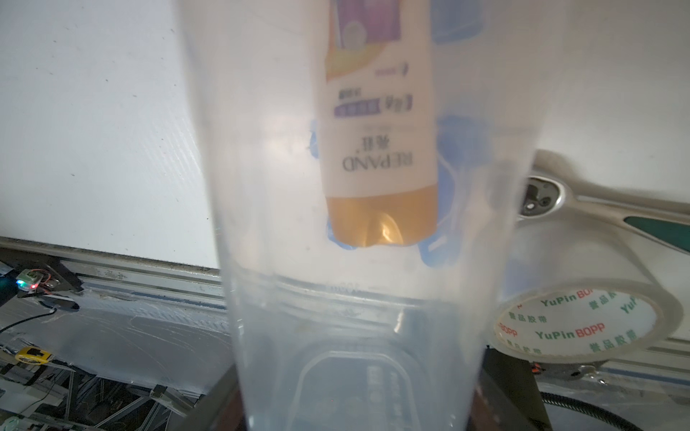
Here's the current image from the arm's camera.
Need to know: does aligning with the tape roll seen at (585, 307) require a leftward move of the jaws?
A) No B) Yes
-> A
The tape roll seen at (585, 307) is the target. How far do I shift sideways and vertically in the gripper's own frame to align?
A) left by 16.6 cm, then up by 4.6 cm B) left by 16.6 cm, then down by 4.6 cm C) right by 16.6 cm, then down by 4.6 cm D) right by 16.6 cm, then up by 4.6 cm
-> C
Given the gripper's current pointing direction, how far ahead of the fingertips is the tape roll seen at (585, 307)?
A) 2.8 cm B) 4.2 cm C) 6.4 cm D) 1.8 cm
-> C
